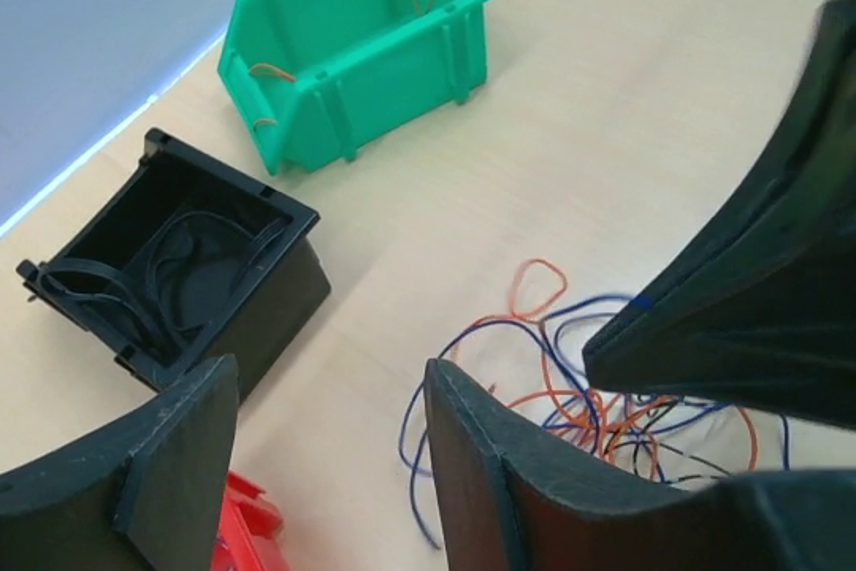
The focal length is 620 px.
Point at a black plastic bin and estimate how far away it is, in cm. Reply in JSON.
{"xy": [195, 265], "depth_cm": 42.3}
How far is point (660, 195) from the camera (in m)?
0.370
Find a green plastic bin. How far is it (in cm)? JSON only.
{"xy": [368, 24], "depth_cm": 48.2}
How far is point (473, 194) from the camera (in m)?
0.402
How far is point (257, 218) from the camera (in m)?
0.370
